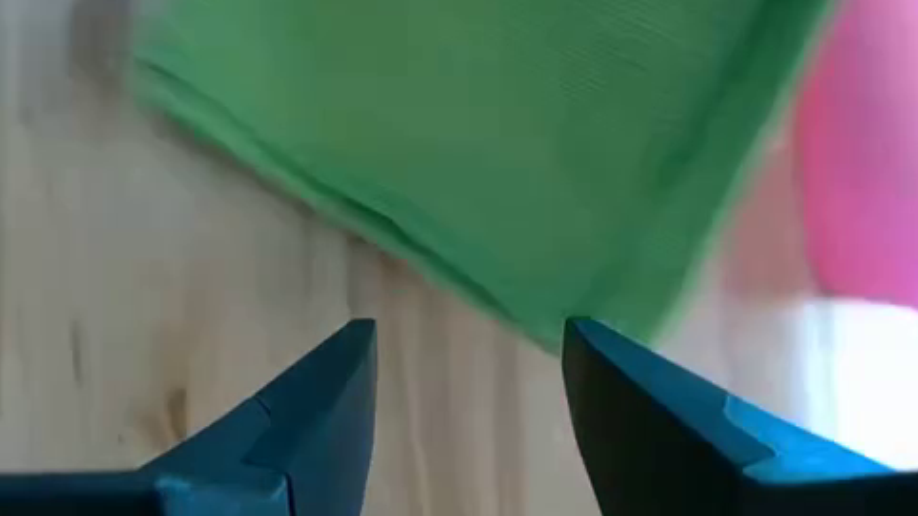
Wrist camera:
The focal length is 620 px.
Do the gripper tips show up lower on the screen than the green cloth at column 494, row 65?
Yes
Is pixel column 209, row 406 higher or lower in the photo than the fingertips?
Lower
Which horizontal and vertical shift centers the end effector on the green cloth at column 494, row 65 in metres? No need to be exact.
0.01 m right / 0.04 m up
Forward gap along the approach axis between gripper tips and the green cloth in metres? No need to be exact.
About 0.10 m
